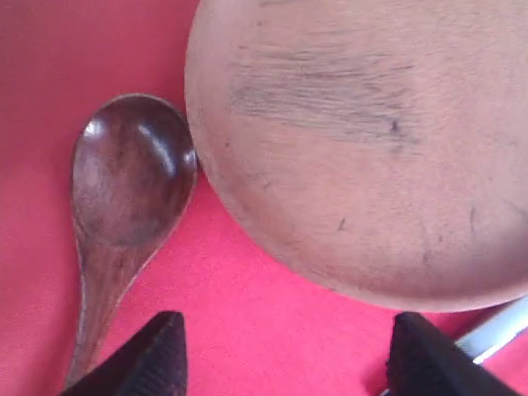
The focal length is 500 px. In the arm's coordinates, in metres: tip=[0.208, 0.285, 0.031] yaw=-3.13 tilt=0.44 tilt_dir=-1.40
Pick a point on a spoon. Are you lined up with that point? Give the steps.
Spoon: at (125, 198)
Spot straight below the gripper: (298, 321)
Gap right in the picture ~ -0.058 m
Gap up in the picture ~ 0.039 m
Picture right, in the arm's axes = (cos(yaw), sin(yaw)) = (cos(-3.13), sin(-3.13)) = (-1.000, -0.012)
Picture up, in the arm's axes = (-sin(yaw), cos(yaw)) = (0.012, -1.000)
Move = gap right * picture right + gap up * picture up = -0.058 * (-1.000, -0.012) + 0.039 * (0.012, -1.000) = (0.058, -0.038) m
New position = tip + move = (0.208, 0.285) + (0.058, -0.038) = (0.266, 0.247) m
Distance to move = sqrt(0.058**2 + (-0.038)**2) = 0.069 m
Lined up (within 0.02 m)? 0.069 >= 0.02, so no
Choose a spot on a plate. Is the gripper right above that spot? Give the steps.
Plate: at (400, 137)
Spot straight below the gripper: (298, 321)
Gap right in the picture ~ 0.033 m
Gap up in the picture ~ 0.062 m
Picture right, in the arm's axes = (cos(yaw), sin(yaw)) = (cos(-3.13), sin(-3.13)) = (-1.000, -0.012)
Picture up, in the arm's axes = (-sin(yaw), cos(yaw)) = (0.012, -1.000)
Move = gap right * picture right + gap up * picture up = 0.033 * (-1.000, -0.012) + 0.062 * (0.012, -1.000) = (-0.032, -0.062) m
New position = tip + move = (0.208, 0.285) + (-0.032, -0.062) = (0.176, 0.223) m
Distance to move = sqrt((-0.032)**2 + (-0.062)**2) = 0.070 m
Lined up (within 0.02 m)? 0.070 >= 0.02, so no
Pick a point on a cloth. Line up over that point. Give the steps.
Cloth: at (257, 330)
Spot straight below the gripper: (298, 321)
Gap right in the picture ~ -0.014 m
Gap up in the picture ~ -0.004 m
Picture right, in the arm's axes = (cos(yaw), sin(yaw)) = (cos(-3.13), sin(-3.13)) = (-1.000, -0.012)
Picture up, in the arm's axes = (-sin(yaw), cos(yaw)) = (0.012, -1.000)
Move = gap right * picture right + gap up * picture up = -0.014 * (-1.000, -0.012) + (-0.004) * (0.012, -1.000) = (0.014, 0.004) m
New position = tip + move = (0.208, 0.285) + (0.014, 0.004) = (0.222, 0.289) m
Distance to move = sqrt(0.014**2 + 0.004**2) = 0.015 m
Already lined up (within 0.02 m)? 0.015 < 0.02, so yes
